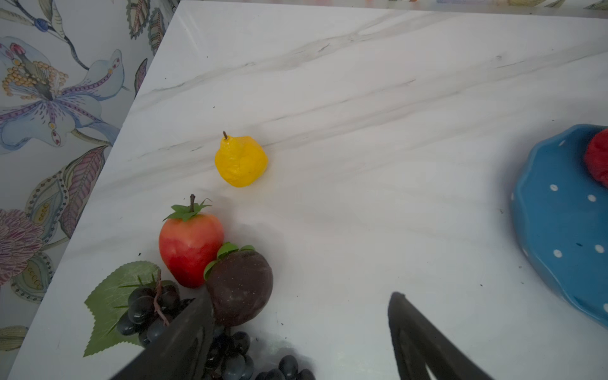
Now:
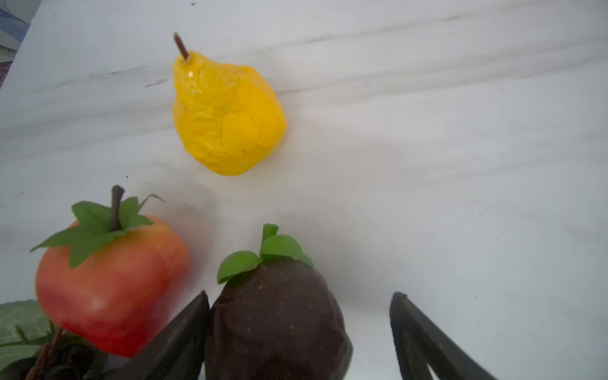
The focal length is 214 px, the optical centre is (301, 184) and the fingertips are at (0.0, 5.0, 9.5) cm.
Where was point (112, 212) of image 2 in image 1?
[190, 205]
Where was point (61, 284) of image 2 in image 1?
[173, 234]
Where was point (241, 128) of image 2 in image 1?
[247, 162]
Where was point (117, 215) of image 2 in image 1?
[192, 207]
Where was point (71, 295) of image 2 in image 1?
[178, 239]
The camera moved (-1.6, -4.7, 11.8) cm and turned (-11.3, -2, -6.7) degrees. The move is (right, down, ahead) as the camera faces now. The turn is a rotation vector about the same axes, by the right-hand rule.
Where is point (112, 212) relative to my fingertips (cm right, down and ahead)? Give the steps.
Match in image 1: (190, 205)
Lens distortion: small
Without the rotation = (190, 205) rotated by (11.3, 2, 6.7) degrees = (199, 150)
Disparity in x = 199 - 112 = 87 px
Pixels from centre = 199 - 301 = -102 px
Depth = (focal length × move right - pixels from centre × move ahead) / disparity = (214 × (-1.6) - (-102) × 11.8) / 87 = (-342.4 - (-1203.6)) / 87 = 861.2 / 87 = 9.9 cm
Right of the camera = (x - centre x) × depth / focal length = (112 - 301) × 9.9 / 214 = -8.7 cm
Down from the camera = (y - centre y) × depth / focal length = (212 - 184) × 9.9 / 214 = 1.3 cm
From the fingertips = (right, down, depth) - fingertips = (-8.7, 1.3, 9.9) - (0.0, 5.0, 9.5) = (-8.7, -3.7, 0.4) cm
If I closed now, would that point be between the fingertips? no
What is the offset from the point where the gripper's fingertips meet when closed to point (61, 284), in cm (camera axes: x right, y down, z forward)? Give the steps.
Match in image 1: (173, 234)
Lens distortion: small
Without the rotation = (173, 234) rotated by (11.3, 2, 6.7) degrees = (183, 176)
Disparity in x = 183 - 61 = 122 px
Pixels from centre = 183 - 301 = -118 px
Depth = (focal length × move right - pixels from centre × move ahead) / disparity = (214 × (-1.6) - (-118) × 11.8) / 122 = (-342.4 - (-1392.4)) / 122 = 1050 / 122 = 8.6 cm
Right of the camera ≈ -9.7 cm
Down from the camera ≈ 3.8 cm
From the fingertips = (right, down, depth) - fingertips = (-9.7, 3.8, 8.6) - (0.0, 5.0, 9.5) = (-9.7, -1.2, -0.9) cm
If I closed now, would that point be between the fingertips? no
